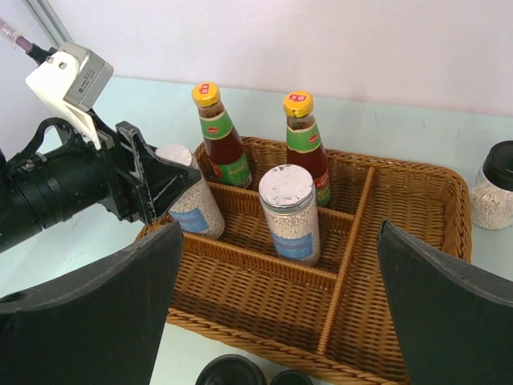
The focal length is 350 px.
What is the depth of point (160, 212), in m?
0.35
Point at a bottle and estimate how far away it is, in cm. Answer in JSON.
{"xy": [223, 143], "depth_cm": 45.6}
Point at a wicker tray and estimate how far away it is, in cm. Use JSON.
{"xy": [300, 314], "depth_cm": 42.3}
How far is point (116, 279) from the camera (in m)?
0.09
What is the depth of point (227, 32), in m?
0.65
